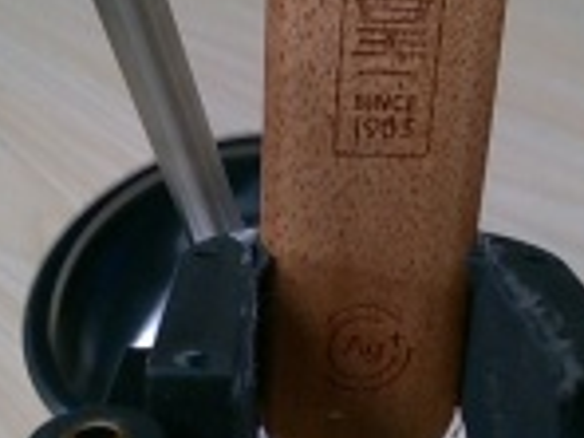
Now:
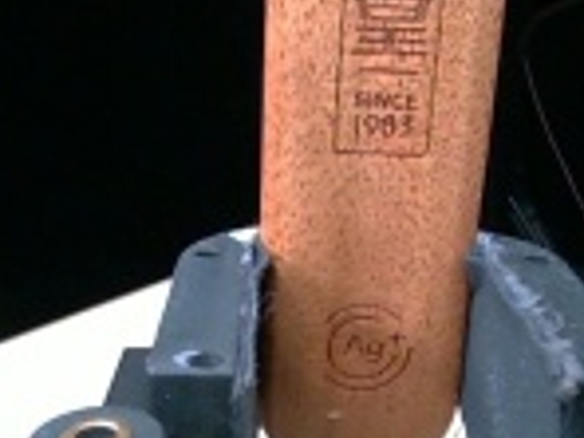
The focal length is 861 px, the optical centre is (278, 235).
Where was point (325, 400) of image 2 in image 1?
moved
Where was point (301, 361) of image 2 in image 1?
moved
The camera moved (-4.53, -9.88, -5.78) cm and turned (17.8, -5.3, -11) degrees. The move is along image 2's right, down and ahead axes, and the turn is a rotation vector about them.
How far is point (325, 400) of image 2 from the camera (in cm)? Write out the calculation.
Same point in image 1: it moved, so can't triangulate
Depth by eye ≈ 10.4 cm
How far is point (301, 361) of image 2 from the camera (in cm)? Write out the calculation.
Same point in image 1: it moved, so can't triangulate
Depth by eye ≈ 10.3 cm
